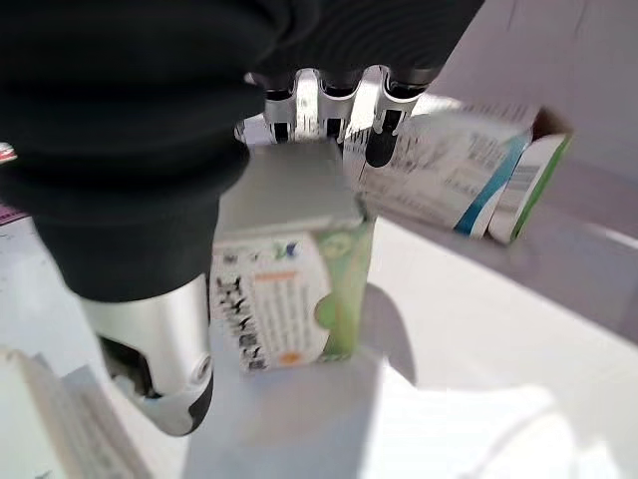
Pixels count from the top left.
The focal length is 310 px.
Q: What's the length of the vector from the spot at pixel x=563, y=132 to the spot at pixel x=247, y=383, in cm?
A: 15.2 cm
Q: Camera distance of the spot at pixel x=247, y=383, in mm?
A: 111 mm
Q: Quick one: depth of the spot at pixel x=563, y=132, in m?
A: 0.118 m
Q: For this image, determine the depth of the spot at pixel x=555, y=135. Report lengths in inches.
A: 4.6 in
